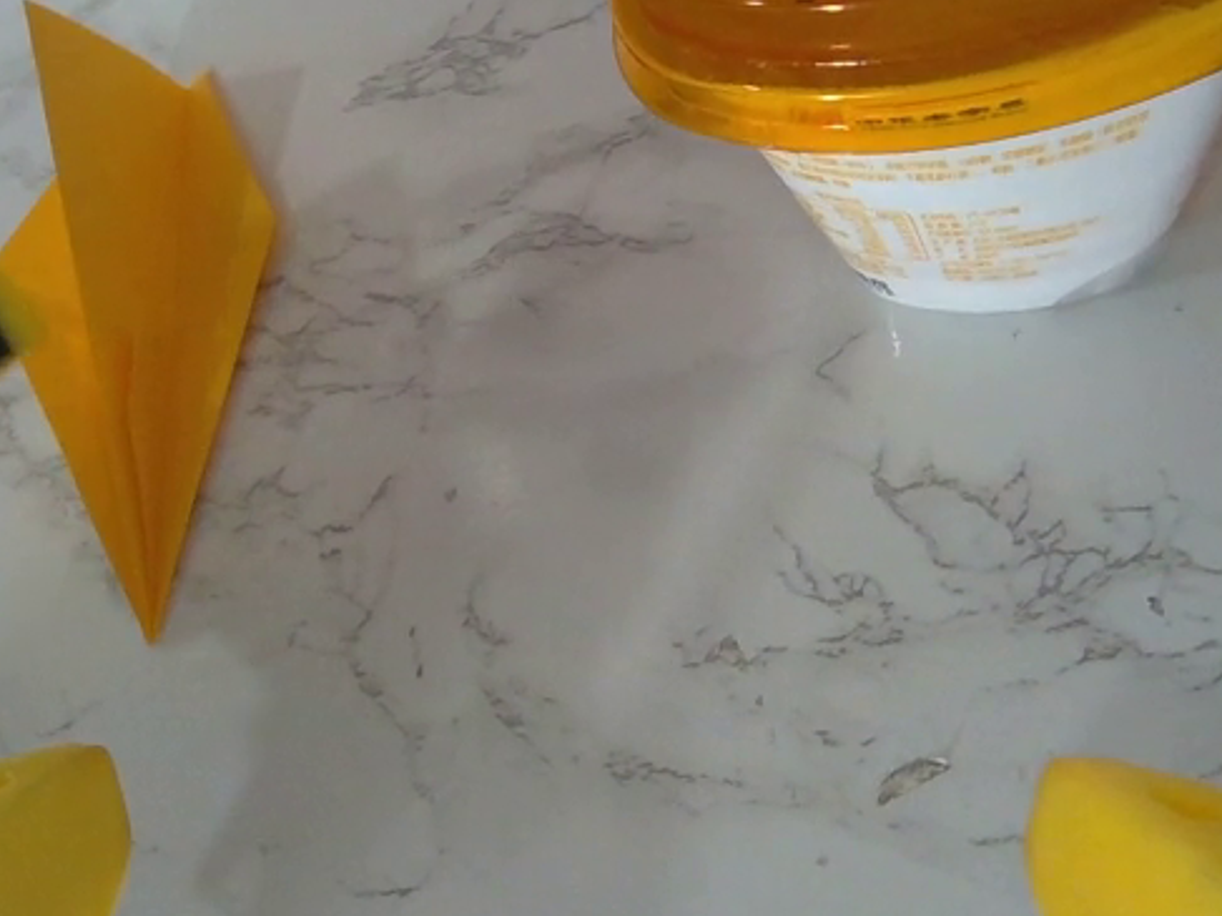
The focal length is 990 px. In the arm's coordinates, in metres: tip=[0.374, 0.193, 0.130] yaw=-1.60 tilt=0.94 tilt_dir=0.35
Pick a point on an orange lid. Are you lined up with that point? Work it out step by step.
Orange lid: at (974, 41)
Spot straight below the gripper: (856, 834)
Gap right in the picture ≈ 0.048 m
Gap up in the picture ≈ 0.084 m
Picture right, in the arm's axes = (cos(yaw), sin(yaw)) = (cos(-1.60), sin(-1.60)) = (-0.029, -1.000)
Picture up, in the arm's axes = (-sin(yaw), cos(yaw)) = (1.000, -0.029)
Move = gap right · picture right + gap up · picture up = 0.048 · (-0.029, -1.000) + 0.084 · (1.000, -0.029) = (0.083, -0.050) m
Target = tip + move = (0.374, 0.193) + (0.083, -0.050) = (0.457, 0.143) m
Distance to move = √(0.083² + (-0.050)²) = 0.097 m
Lined up (within 0.02 m)? 0.097 ≥ 0.02, so no
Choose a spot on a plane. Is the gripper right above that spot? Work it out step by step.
Plane: at (149, 294)
Spot straight below the gripper: (856, 834)
Gap right in the picture ≈ -0.205 m
Gap up in the picture ≈ 0.164 m
Picture right, in the arm's axes = (cos(yaw), sin(yaw)) = (cos(-1.60), sin(-1.60)) = (-0.029, -1.000)
Picture up, in the arm's axes = (-sin(yaw), cos(yaw)) = (1.000, -0.029)
Move = gap right · picture right + gap up · picture up = -0.205 · (-0.029, -1.000) + 0.164 · (1.000, -0.029) = (0.170, 0.200) m
Target = tip + move = (0.374, 0.193) + (0.170, 0.200) = (0.544, 0.393) m
Distance to move = √(0.170² + 0.200²) = 0.262 m
Lined up (within 0.02 m)? 0.262 ≥ 0.02, so no
